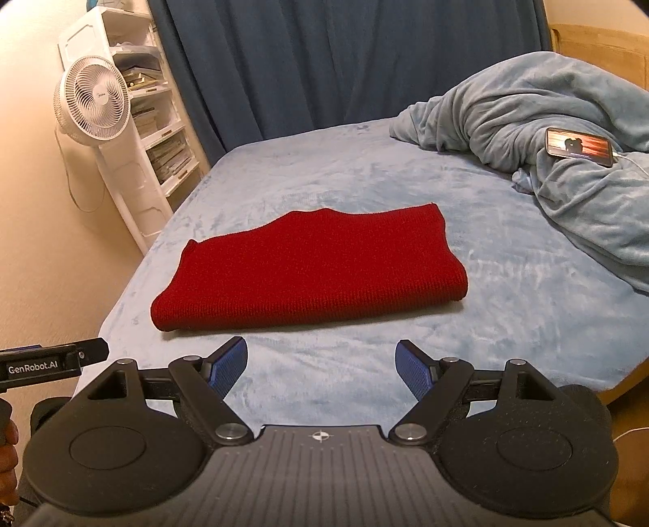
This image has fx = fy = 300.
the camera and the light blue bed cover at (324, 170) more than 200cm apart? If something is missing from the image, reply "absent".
no
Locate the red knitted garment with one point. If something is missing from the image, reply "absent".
(308, 271)
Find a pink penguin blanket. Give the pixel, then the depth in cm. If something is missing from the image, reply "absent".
absent
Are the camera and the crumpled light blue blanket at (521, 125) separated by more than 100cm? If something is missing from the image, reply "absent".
no
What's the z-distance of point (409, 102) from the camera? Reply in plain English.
Looks like 133.5cm.
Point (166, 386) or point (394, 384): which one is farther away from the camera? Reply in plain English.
The farther one is point (394, 384).
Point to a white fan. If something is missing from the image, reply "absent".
(95, 106)
